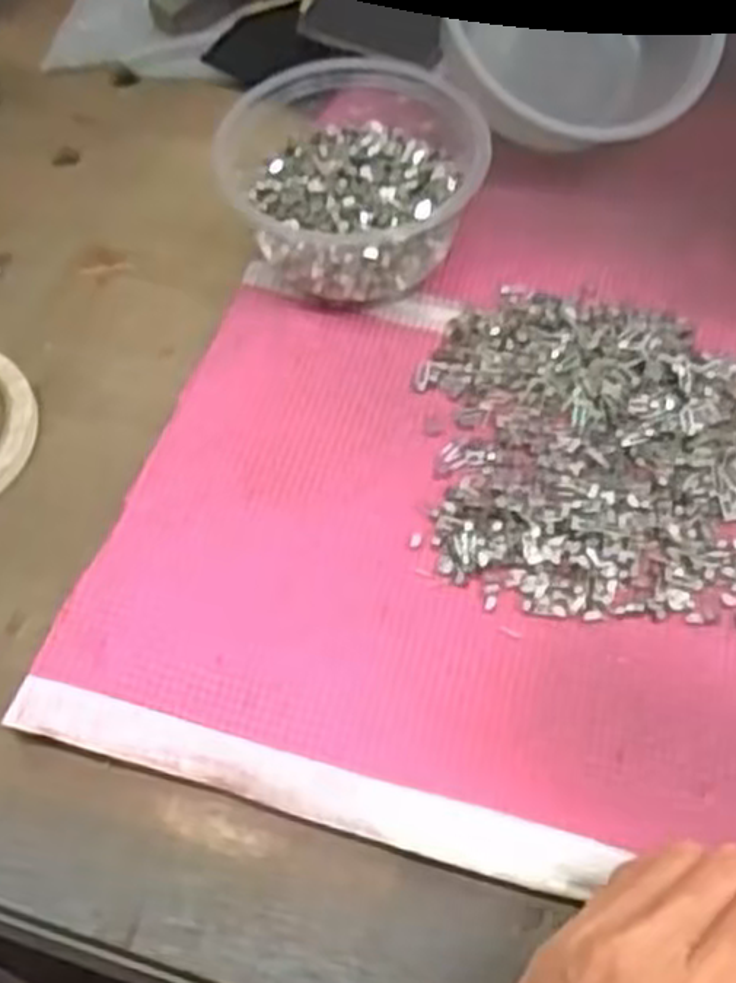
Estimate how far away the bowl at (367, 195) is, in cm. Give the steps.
Edge pixels: (212, 163), (491, 163)
Physical size: about 12.9 cm
Size in the image = 491 - 212 = 279 px
Focal length: about 1120 px
Distance = focal length * physical size / size in the image = 1120 * 12.9 / 279 = 51.8 cm
